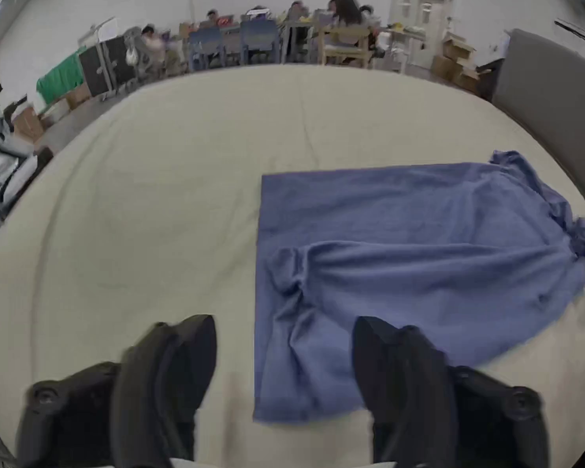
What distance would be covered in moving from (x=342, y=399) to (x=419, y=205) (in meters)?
0.250

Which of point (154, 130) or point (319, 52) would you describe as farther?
point (319, 52)

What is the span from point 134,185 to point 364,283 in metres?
0.385

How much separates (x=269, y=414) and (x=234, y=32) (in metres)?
3.576

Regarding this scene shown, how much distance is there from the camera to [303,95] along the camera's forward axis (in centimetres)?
55.1

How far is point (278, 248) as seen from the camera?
24.3cm

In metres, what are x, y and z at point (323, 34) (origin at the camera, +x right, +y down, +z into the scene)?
(0.379, -2.293, 1.878)

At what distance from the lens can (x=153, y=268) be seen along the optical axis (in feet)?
0.742

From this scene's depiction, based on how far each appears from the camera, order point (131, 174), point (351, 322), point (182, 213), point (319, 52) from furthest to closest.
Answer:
point (319, 52), point (131, 174), point (182, 213), point (351, 322)

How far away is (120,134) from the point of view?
0.472 metres

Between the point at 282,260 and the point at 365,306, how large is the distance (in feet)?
0.316

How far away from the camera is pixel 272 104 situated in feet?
1.659

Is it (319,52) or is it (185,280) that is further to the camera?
(319,52)

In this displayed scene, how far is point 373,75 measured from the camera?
76.7cm

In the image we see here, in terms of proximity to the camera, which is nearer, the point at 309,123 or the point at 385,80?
the point at 309,123

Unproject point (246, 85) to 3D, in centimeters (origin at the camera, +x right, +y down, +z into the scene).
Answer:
(-15.3, -50.5, 64.1)

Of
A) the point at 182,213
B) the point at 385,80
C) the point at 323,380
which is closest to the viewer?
the point at 323,380

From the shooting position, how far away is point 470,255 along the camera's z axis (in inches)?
8.81

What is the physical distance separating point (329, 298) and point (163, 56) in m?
3.906

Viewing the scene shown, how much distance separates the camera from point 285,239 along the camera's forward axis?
0.820 ft

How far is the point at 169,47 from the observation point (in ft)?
7.764

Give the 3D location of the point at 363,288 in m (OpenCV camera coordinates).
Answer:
(0.071, 0.055, 0.212)

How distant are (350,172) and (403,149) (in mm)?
152
